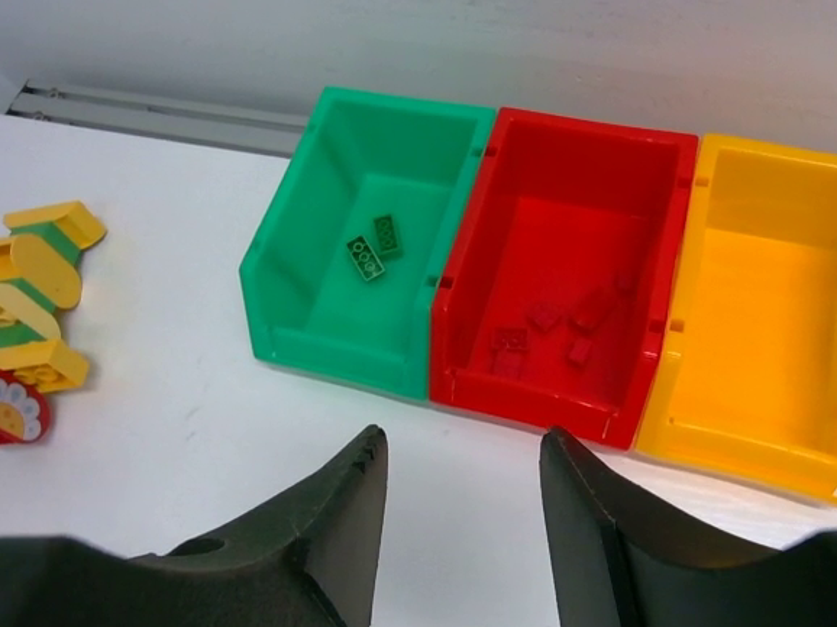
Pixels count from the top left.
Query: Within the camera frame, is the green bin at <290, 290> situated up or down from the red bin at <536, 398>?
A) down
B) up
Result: B
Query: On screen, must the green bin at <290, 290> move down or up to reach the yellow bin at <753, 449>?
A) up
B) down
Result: B
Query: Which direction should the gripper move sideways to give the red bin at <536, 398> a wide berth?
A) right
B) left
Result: B
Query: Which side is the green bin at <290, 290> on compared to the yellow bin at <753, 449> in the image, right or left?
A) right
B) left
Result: B
